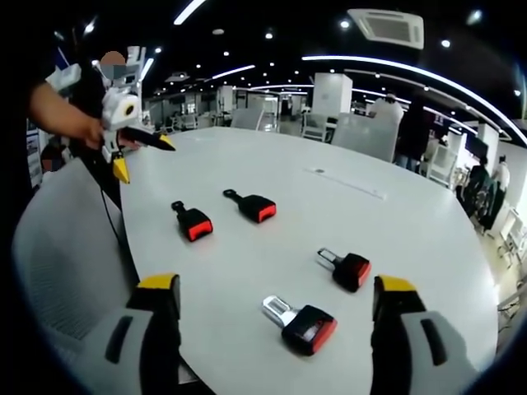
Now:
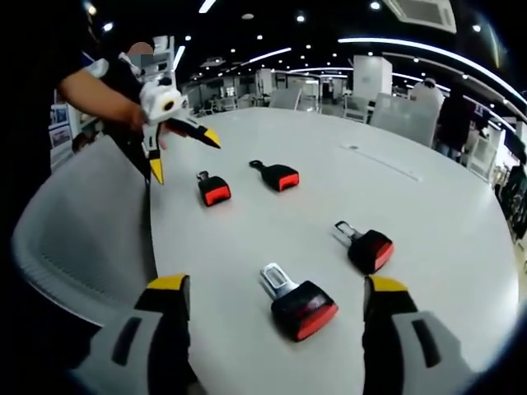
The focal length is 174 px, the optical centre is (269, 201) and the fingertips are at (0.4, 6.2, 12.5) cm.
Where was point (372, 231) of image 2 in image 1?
[351, 254]
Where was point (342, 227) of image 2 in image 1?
[324, 253]
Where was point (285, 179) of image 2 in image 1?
[264, 211]
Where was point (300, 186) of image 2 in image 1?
[276, 216]
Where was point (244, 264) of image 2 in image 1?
[241, 298]
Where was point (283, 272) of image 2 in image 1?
[283, 302]
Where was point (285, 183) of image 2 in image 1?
[264, 215]
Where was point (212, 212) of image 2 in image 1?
[197, 247]
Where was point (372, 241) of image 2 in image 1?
[353, 263]
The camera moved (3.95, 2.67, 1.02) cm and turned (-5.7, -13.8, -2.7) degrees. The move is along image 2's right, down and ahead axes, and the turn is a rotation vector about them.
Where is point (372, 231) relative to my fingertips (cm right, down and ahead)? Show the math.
Match in image 1: (351, 254)
Lens distortion: too large to triangulate
Depth by eye ≈ 19.5 cm
Right of the camera ≈ 13.3 cm
Down from the camera ≈ 3.9 cm
From the fingertips = (right, down, depth) − fingertips = (13.3, 3.9, 19.5) − (0.4, 6.2, 12.5) = (12.9, -2.3, 7.0) cm
Would the fingertips close on that exact spot? no
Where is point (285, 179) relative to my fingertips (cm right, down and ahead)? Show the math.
Match in image 1: (264, 211)
Lens distortion: small
Corrected for the turn = (264, 211) rotated by (5.7, 13.8, 2.7) degrees = (306, 194)
Parallax in x = 306 − 285 = 21 px
Pixels from centre = 306 − 269 = 37 px
Depth = (focal length × move right − pixels from centre × move ahead) / parallax = (174 × 3.95 − 37 × 1.02) / 21 = (687.3 − 37.74) / 21 = 649.56 / 21 = 30.9 cm
Right of the camera = (x − centre x) × depth / focal length = (285 − 269) × 30.9 / 174 = 2.8 cm
Down from the camera = (y − centre y) × depth / focal length = (179 − 201) × 30.9 / 174 = -3.9 cm
From the fingertips = (right, down, depth) − fingertips = (2.8, -3.9, 30.9) − (0.4, 6.2, 12.5) = (2.4, -10.1, 18.4) cm
Would the fingertips close on that exact spot? no
